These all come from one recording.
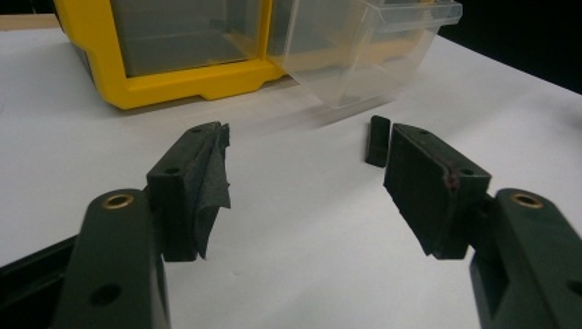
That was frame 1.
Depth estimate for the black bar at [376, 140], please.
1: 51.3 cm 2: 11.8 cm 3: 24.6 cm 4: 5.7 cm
3: 24.6 cm
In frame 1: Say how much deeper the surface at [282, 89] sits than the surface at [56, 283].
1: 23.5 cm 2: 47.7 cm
1: 23.5 cm
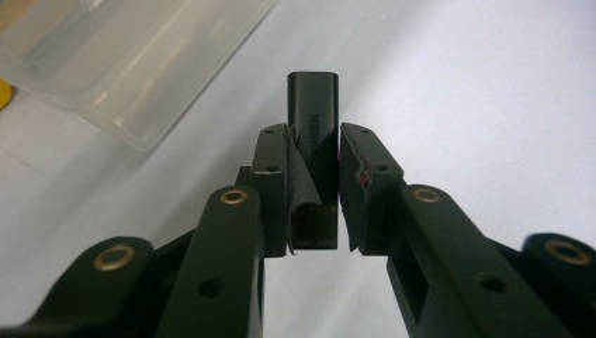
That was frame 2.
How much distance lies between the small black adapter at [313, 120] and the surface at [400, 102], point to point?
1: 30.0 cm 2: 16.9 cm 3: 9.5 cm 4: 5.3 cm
3: 9.5 cm
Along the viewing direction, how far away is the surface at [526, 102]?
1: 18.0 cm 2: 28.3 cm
1: 18.0 cm
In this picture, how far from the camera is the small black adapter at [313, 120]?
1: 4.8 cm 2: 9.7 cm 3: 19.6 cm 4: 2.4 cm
2: 9.7 cm
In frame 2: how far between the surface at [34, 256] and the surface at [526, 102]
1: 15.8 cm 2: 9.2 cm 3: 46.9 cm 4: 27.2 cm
4: 27.2 cm
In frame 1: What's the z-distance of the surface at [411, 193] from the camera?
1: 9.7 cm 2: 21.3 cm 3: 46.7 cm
1: 9.7 cm
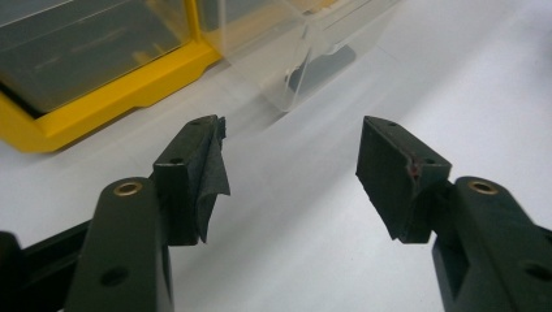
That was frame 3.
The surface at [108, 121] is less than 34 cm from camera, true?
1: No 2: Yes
2: Yes
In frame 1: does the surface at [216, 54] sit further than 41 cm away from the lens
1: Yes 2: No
2: No
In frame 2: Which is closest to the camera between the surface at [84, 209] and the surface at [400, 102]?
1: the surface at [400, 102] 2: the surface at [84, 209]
2: the surface at [84, 209]
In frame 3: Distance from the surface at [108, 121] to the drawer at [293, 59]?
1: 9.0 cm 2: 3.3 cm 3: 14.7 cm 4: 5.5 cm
3: 14.7 cm
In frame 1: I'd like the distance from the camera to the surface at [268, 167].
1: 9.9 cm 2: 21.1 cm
2: 21.1 cm
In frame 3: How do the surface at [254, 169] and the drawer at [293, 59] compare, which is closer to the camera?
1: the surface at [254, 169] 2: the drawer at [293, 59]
2: the drawer at [293, 59]
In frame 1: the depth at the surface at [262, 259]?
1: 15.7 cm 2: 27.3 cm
1: 15.7 cm
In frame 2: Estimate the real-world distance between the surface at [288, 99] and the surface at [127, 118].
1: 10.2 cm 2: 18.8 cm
1: 10.2 cm
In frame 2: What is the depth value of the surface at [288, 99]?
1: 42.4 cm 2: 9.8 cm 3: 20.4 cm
2: 9.8 cm
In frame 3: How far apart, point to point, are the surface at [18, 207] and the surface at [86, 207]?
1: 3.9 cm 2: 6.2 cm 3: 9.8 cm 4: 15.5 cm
1: 3.9 cm
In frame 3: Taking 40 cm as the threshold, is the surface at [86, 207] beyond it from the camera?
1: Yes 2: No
2: No
